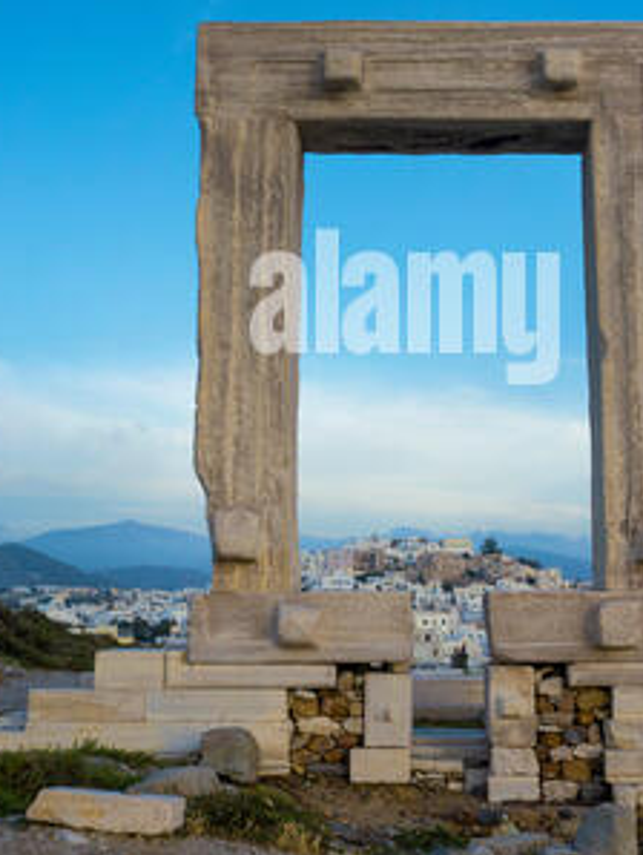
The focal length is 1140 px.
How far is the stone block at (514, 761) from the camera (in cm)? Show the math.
Opposite edges: (489, 760), (538, 763)
Real size ≈ 36.4 cm
Size in the image = √((538 − 489)² + (763 − 760)²) = 49 px
Depth = focal length × real size / size in the image = 1140 × 36.4 / 49 = 846.9 cm
